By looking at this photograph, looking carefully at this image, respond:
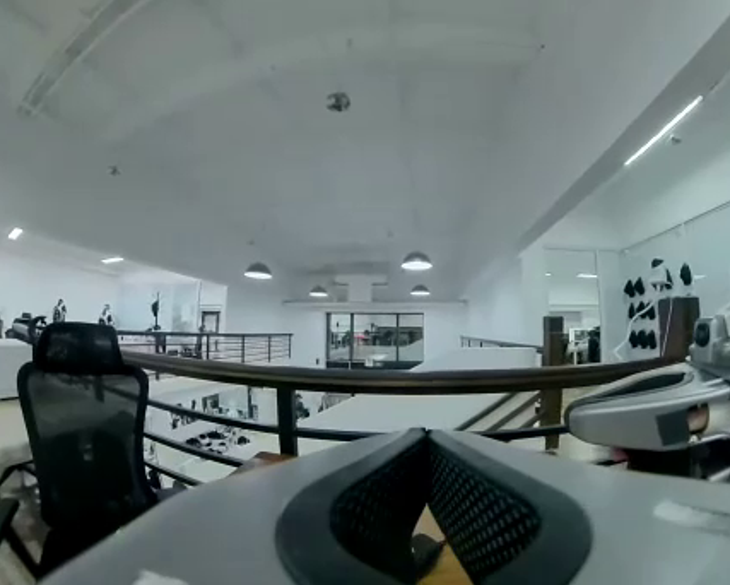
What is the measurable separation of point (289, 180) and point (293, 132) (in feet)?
3.153

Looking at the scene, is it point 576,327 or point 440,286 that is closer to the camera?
point 576,327

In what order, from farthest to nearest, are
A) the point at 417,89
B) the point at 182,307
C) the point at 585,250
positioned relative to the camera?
1. the point at 182,307
2. the point at 585,250
3. the point at 417,89

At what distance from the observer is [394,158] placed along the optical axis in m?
3.192

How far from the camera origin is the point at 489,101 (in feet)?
6.989

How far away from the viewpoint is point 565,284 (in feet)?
9.822

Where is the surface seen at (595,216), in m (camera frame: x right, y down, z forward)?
(3.363, -1.222, 2.819)

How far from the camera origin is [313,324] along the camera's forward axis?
241.34 inches

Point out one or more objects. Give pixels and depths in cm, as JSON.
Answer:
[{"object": "railing", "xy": [385, 375], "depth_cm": 80.3}]

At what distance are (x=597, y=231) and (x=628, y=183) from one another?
921 mm

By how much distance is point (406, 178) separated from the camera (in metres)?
3.578

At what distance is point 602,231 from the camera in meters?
2.783

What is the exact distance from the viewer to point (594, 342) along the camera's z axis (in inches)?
111.98

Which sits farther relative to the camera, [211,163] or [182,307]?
[182,307]

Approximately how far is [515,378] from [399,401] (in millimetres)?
1741

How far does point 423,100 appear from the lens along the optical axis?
2278 millimetres

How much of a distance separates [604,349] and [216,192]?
20.778ft

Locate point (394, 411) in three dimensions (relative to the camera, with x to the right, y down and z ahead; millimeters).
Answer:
(239, 1097, 2226)
